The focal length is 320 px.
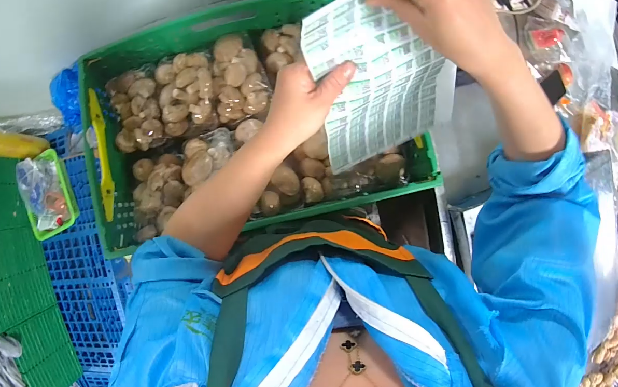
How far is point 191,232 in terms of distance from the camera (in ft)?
1.048

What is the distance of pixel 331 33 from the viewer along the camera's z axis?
243mm

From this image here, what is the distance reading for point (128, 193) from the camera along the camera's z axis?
23.74 inches

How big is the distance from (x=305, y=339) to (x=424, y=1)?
0.237 m

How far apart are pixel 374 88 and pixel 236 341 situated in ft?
0.859

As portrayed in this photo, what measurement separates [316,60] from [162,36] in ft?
1.459

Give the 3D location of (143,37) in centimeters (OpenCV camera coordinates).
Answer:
(-31.4, -30.6, 50.6)

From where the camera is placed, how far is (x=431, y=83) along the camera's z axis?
14.52 inches

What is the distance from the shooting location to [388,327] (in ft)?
0.652

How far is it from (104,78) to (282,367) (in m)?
0.637

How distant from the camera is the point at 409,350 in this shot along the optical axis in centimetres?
18.7

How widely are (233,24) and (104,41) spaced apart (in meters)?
0.493

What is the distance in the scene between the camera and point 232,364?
0.654ft

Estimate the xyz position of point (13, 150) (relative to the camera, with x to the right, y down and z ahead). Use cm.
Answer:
(-131.8, -19.1, 96.1)

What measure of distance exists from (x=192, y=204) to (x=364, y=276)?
187mm

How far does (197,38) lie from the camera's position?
1.897 ft

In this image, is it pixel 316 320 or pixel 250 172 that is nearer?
pixel 316 320

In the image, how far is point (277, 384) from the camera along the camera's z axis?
173mm

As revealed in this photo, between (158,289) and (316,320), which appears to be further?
(158,289)

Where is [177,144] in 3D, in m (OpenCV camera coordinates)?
(-0.288, -0.107, 0.657)
